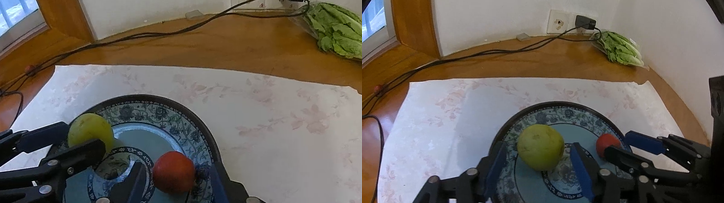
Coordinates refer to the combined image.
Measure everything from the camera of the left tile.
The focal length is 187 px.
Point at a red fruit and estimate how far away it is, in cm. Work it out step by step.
Position in the image: (174, 172)
Opposite edges: (173, 194), (175, 151)
Apparent size = √((175 − 173)² + (194 − 151)²) = 43 px
True size ≈ 3.1 cm
Depth = focal length × true size / apparent size = 187 × 3.1 / 43 = 13.5 cm
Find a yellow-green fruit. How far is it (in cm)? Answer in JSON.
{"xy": [89, 129], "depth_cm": 14.3}
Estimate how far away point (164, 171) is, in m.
0.125
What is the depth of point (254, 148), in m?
0.157
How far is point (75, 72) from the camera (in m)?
0.291
